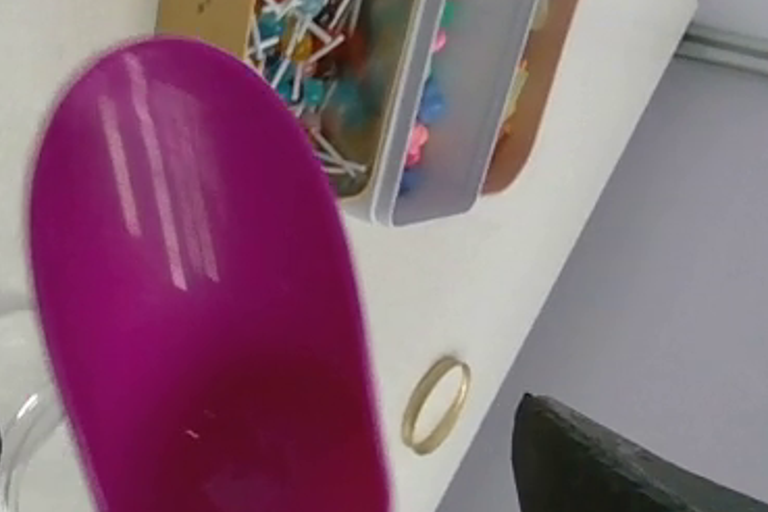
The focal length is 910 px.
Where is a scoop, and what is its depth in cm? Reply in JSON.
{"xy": [192, 277], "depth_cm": 15.8}
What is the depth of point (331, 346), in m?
0.162
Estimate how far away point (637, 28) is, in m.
0.786
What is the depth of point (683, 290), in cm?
85.7
